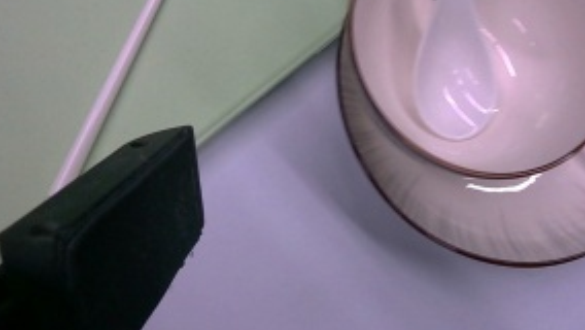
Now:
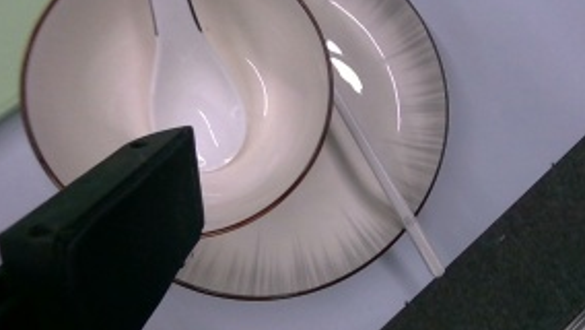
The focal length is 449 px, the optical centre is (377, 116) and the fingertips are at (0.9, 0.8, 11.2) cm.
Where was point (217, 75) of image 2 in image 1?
[476, 42]
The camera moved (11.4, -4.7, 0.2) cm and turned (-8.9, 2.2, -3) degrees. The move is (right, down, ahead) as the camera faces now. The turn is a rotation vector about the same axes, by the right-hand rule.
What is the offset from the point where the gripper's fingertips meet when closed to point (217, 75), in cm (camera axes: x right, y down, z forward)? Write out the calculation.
Same point in image 1: (476, 42)
Lens distortion: small
Corrected for the turn = (476, 42) rotated by (8.9, -2.2, 3) degrees = (467, -26)
Shift in x = 467 - 217 = 250 px
Pixels from centre = 467 - 377 = 90 px
Depth = (focal length * move right - pixels from centre * move ahead) / shift = (449 * 11.4 - 90 * 0.2) / 250 = (5118.6 - 18) / 250 = 5100.6 / 250 = 20.4 cm
Right of the camera = (x - centre x) * depth / focal length = (217 - 377) * 20.4 / 449 = -7.3 cm
Down from the camera = (y - centre y) * depth / focal length = (75 - 116) * 20.4 / 449 = -1.9 cm
From the fingertips = (right, down, depth) - fingertips = (-7.3, -1.9, 20.4) - (0.9, 0.8, 11.2) = (-8.2, -2.7, 9.2) cm
If I closed now, would that point be between the fingertips? no
